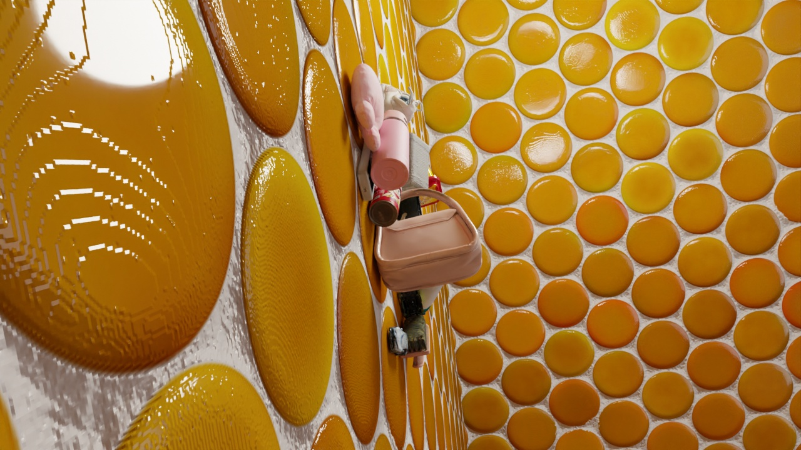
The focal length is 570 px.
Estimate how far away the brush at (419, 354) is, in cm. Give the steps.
Edges: (420, 315), (414, 367)
Real size across the view ≈ 11.4 cm
Size in pixels = sqrt((420 - 414)^2 + (367 - 315)^2) = 52 px
Depth = focal length * real size / size in pixels = 570 * 11.4 / 52 = 125.0 cm
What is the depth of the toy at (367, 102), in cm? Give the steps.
Edges: (366, 64), (371, 150)
Real size across the view ≈ 14.9 cm
Size in pixels = sqrt((371 - 366)^2 + (150 - 64)^2) = 86 px
Depth = focal length * real size / size in pixels = 570 * 14.9 / 86 = 98.8 cm
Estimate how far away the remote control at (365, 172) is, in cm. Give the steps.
Edges: (364, 144), (369, 200)
Real size across the view ≈ 10.1 cm
Size in pixels = sqrt((369 - 364)^2 + (200 - 144)^2) = 56 px
Depth = focal length * real size / size in pixels = 570 * 10.1 / 56 = 102.8 cm
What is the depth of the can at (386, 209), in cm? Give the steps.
Edges: (381, 188), (381, 226)
Real size across the view ≈ 7.2 cm
Size in pixels = 226 - 188 = 38 px
Depth = focal length * real size / size in pixels = 570 * 7.2 / 38 = 108.0 cm
